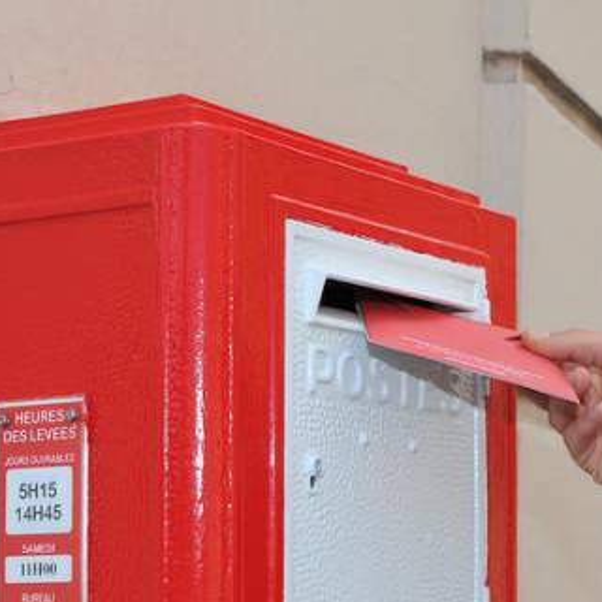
the red mailbox near (187,535) range from camera: 1.64 meters.
less depth (the red envelope near (463,345) vs pixel (518,177)): The red envelope near (463,345).
camera depth of pixel (196,64): 1.96 meters.
distance the red envelope near (463,345) to the red mailbox near (187,535): 0.26 meters.
pixel (555,550) or pixel (285,473) farther away: Pixel (555,550).
point-to-point distance pixel (285,473)–pixel (555,550): 0.96 meters.
3D dist pixel (196,64) to pixel (518,177): 0.56 meters.
